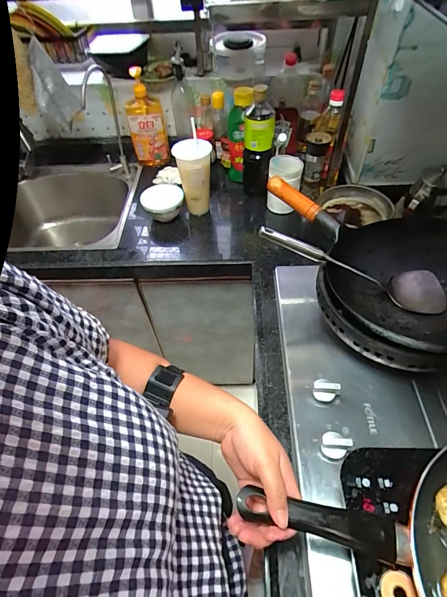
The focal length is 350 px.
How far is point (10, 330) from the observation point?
223 millimetres

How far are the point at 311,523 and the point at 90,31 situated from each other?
1.201m

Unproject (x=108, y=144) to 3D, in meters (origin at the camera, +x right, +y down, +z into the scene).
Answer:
(-0.386, -0.517, 1.165)

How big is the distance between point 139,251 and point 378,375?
2.004ft

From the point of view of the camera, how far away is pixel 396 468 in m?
0.433

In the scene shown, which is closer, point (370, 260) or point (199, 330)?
point (370, 260)

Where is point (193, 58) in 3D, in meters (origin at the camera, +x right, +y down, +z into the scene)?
(-0.090, -0.717, 1.034)

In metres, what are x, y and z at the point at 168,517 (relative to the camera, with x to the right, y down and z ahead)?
(-0.040, 0.158, 0.249)

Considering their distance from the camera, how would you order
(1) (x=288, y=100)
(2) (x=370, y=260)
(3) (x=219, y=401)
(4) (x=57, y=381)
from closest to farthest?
(4) (x=57, y=381) → (3) (x=219, y=401) → (2) (x=370, y=260) → (1) (x=288, y=100)

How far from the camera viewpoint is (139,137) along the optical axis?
104.0 cm

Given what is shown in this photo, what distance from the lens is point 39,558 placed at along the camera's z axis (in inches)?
7.04

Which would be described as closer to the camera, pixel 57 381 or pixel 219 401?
pixel 57 381

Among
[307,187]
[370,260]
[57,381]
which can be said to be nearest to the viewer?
[57,381]

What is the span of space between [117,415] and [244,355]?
0.984m

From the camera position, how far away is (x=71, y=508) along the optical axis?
196 millimetres

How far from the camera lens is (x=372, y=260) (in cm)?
68.3

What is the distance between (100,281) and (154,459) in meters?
0.724

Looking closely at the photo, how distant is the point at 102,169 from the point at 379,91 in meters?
0.799

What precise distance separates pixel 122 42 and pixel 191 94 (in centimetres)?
22.1

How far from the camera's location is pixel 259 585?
1.068 metres

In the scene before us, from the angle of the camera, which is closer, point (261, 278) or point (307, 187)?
point (261, 278)

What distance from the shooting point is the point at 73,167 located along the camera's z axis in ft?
3.649

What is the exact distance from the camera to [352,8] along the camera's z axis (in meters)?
0.626
